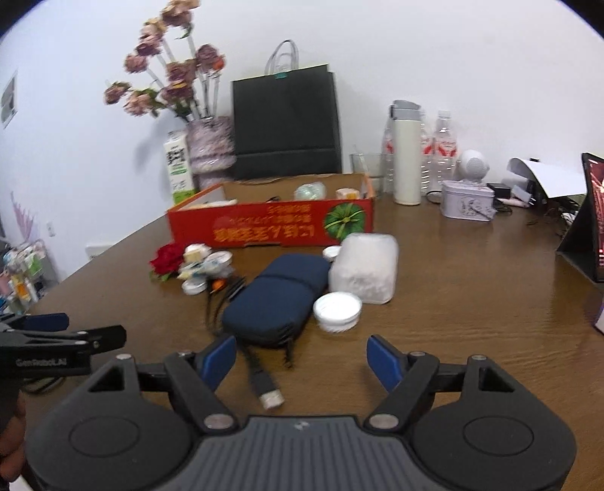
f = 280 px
closer to camera: the red box @ (272, 227) or the frosted tub @ (364, 266)?
frosted tub
is the white jar lid @ (337, 312) thinner than 10 cm across
Yes
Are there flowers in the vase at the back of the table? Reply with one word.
Yes
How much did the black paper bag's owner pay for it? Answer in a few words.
Can't tell from the photo
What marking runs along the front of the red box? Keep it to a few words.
Upside-down yellowish lettering
